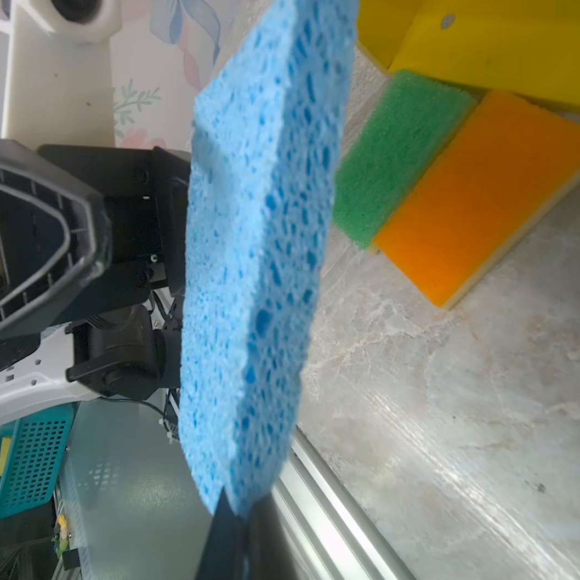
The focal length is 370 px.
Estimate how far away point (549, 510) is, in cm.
19.6
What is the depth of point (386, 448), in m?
0.268
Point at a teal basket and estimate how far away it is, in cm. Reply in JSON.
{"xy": [38, 433], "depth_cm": 70.8}
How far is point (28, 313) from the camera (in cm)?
11.9
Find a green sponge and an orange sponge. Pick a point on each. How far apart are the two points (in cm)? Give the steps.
Green sponge: pixel (421, 111), depth ~ 26.4 cm
Orange sponge: pixel (520, 154), depth ~ 21.3 cm
Gap in the image plane ~ 5.7 cm
Depth gap = 26.4 - 21.3 = 5.1 cm
Straight-line distance = sqrt(gap in the image plane**2 + depth gap**2) = sqrt(5.7**2 + 5.1**2) = 7.6 cm
